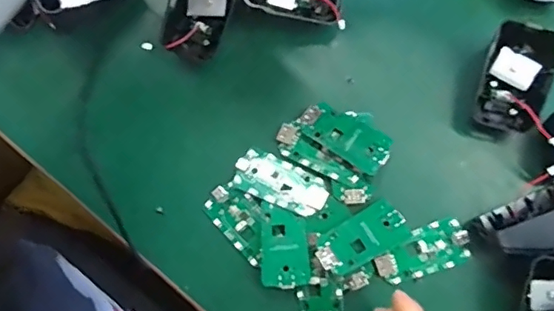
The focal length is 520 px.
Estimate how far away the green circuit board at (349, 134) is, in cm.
35.6
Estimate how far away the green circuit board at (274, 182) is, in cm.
35.5
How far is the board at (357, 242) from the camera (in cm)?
34.3
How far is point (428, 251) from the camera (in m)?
0.34
